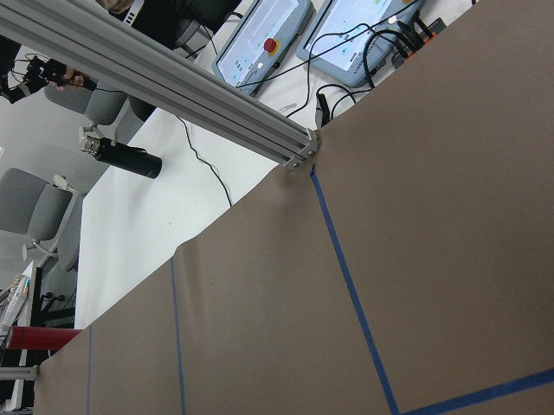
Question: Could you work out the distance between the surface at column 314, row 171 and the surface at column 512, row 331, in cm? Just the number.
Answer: 33.2

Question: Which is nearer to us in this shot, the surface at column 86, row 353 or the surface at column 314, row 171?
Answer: surface at column 314, row 171

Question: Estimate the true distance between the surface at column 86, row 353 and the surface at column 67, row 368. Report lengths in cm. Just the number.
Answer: 11.5

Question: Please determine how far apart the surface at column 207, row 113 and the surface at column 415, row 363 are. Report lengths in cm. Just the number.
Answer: 37.9

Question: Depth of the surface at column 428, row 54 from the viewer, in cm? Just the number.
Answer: 51.5

